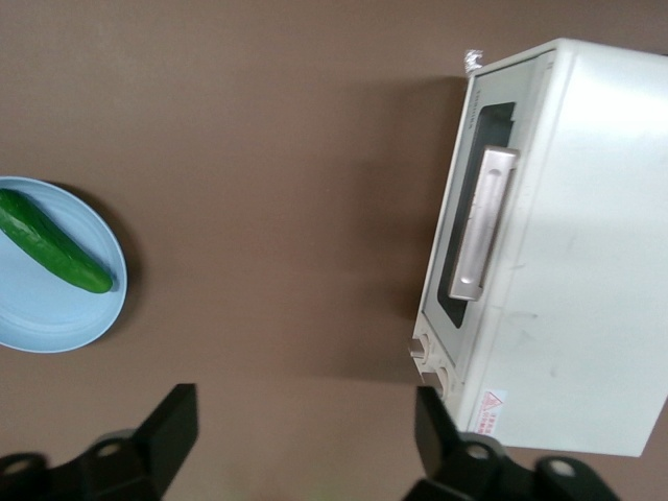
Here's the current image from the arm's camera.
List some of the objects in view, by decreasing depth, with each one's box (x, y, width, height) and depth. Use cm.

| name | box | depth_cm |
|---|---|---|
| light blue plate | [0, 176, 127, 177] | 52.1 |
| green cucumber | [0, 189, 113, 104] | 45.6 |
| white toaster oven | [411, 40, 257, 416] | 34.9 |

